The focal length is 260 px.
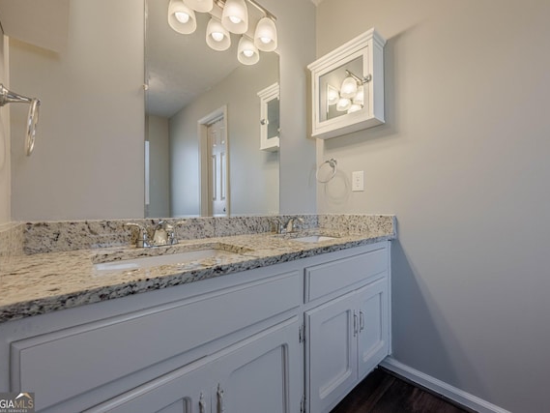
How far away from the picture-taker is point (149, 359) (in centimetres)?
57

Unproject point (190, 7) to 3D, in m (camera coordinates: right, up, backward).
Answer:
(-0.39, 0.93, -1.23)

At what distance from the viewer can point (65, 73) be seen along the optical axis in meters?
0.96

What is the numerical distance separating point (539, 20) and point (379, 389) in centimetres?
176

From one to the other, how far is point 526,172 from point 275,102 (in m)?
1.29

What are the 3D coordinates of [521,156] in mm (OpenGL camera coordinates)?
(999, 203, -1017)

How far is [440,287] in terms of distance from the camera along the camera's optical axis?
1248 mm

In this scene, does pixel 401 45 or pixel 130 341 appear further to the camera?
pixel 401 45

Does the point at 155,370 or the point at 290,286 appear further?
the point at 290,286

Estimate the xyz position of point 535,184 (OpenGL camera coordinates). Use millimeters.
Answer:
(1026, 87, -988)

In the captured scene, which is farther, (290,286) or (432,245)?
(432,245)

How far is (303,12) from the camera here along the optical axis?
178 cm

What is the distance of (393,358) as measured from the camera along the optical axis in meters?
1.42

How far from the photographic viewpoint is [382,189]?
1.46m

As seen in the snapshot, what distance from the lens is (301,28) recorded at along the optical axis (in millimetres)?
1767

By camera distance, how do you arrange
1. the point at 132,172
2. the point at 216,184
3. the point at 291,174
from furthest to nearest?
1. the point at 291,174
2. the point at 216,184
3. the point at 132,172

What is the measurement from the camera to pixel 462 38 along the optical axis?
46.5 inches

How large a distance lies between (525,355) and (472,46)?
1346 mm

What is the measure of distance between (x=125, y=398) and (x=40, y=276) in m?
0.33

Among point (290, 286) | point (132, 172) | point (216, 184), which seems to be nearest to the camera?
point (290, 286)

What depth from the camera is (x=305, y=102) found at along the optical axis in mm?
1810

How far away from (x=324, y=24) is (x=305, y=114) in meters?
0.65

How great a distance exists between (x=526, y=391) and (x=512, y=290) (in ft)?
1.32
